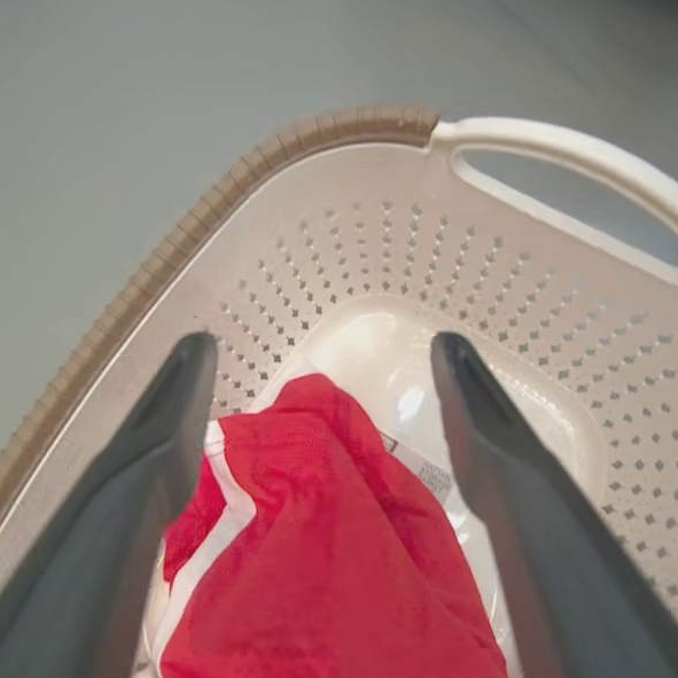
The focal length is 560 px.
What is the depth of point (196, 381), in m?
0.093
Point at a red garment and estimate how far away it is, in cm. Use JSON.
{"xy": [333, 644], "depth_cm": 22.4}
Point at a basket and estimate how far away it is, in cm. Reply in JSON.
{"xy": [353, 248], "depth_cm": 27.0}
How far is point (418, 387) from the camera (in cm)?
32.1
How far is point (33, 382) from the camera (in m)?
0.356
